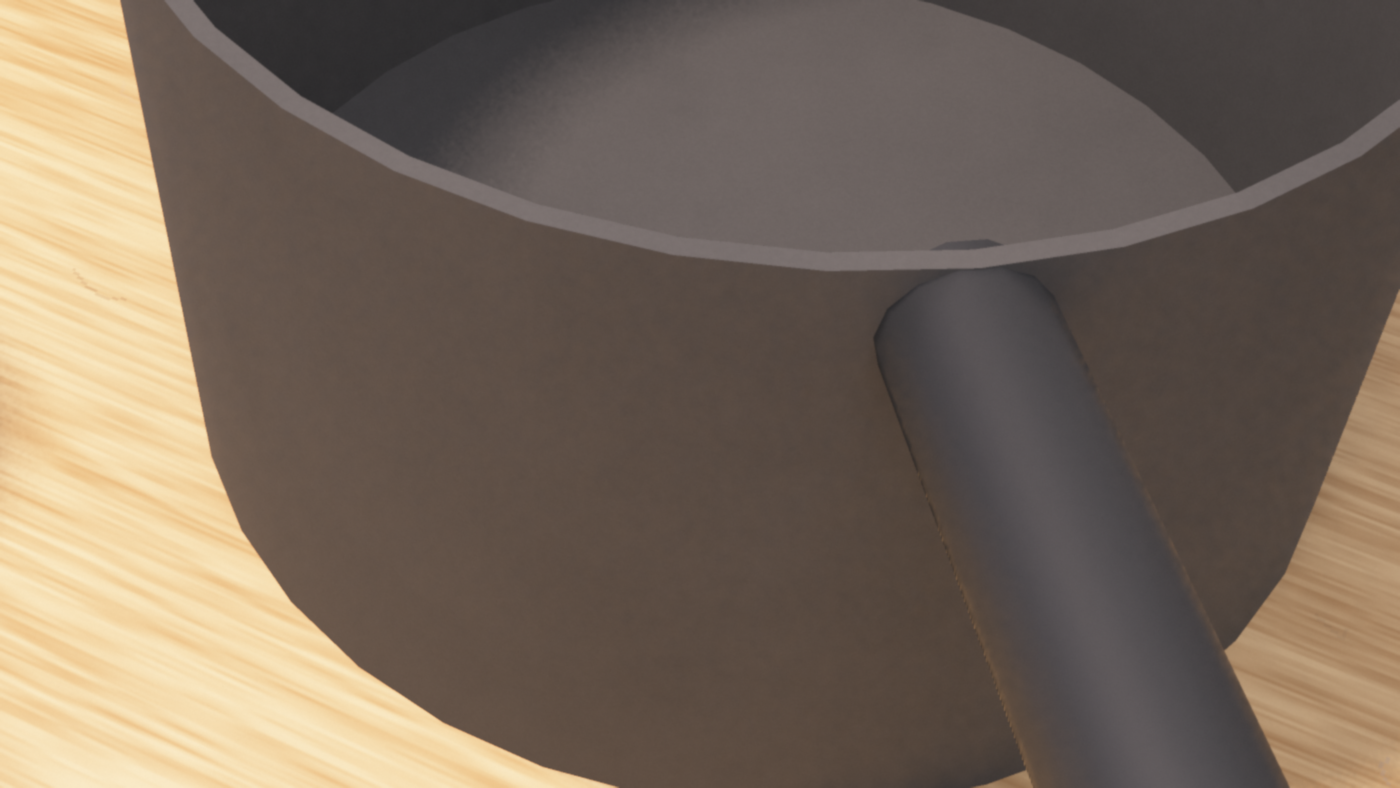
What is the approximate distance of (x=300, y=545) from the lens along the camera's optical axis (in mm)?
371

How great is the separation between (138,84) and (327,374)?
0.053 m

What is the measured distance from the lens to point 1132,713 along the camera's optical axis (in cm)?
22.5

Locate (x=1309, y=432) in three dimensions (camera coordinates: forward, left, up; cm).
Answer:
(35.1, -8.6, -0.5)

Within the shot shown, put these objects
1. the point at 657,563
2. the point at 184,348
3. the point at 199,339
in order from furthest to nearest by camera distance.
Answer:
the point at 184,348 → the point at 199,339 → the point at 657,563

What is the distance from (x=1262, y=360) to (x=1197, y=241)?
0.036 metres

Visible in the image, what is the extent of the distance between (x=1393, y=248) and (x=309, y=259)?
0.143 m

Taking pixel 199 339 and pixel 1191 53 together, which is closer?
pixel 199 339

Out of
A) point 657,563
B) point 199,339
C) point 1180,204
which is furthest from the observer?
point 1180,204

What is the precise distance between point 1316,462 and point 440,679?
0.438ft

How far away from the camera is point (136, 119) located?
462mm

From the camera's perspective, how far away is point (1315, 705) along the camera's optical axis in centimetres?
38.3

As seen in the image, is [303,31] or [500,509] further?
[303,31]

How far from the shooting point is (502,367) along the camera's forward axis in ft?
0.999

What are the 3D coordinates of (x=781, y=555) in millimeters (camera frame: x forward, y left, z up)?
(320, -10, -21)

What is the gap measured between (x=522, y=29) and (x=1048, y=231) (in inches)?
4.33

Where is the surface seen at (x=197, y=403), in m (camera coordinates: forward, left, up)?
(0.415, 0.084, -0.002)

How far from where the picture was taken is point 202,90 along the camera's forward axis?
1.013 ft

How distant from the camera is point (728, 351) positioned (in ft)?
0.956

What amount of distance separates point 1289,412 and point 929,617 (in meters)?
0.057

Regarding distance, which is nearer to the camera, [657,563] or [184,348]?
[657,563]

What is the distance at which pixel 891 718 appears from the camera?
35.0cm

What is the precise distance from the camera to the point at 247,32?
0.420m
